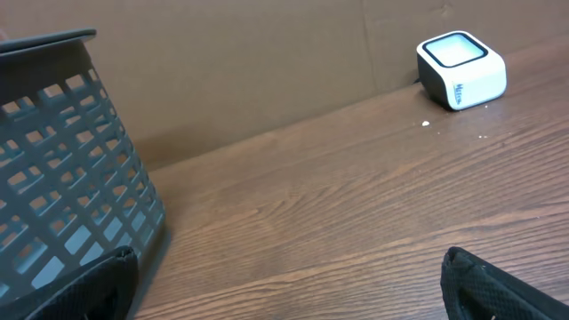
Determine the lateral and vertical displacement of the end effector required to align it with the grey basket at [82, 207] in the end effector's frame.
left by 19.1 centimetres, down by 8.5 centimetres

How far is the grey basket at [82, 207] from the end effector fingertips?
approximately 25.7 centimetres

